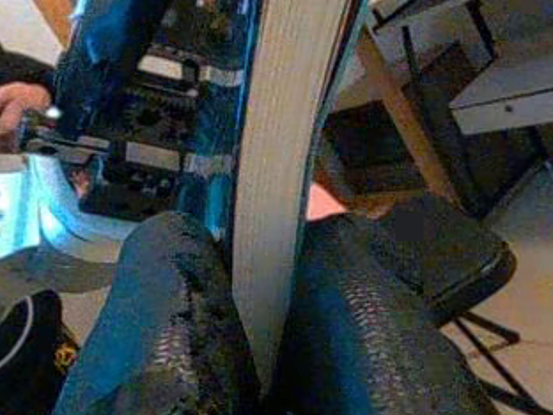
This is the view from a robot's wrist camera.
Now determine: the spot at pixel (211, 383) or the spot at pixel (75, 234), which is farther from the camera?
Answer:
the spot at pixel (75, 234)
The spot at pixel (296, 109) — depth? Roughly is fine.
Answer:
approx. 7 cm
What's the camera's distance to the spot at pixel (261, 167)? Roughly is fine.
Answer:
approx. 7 cm
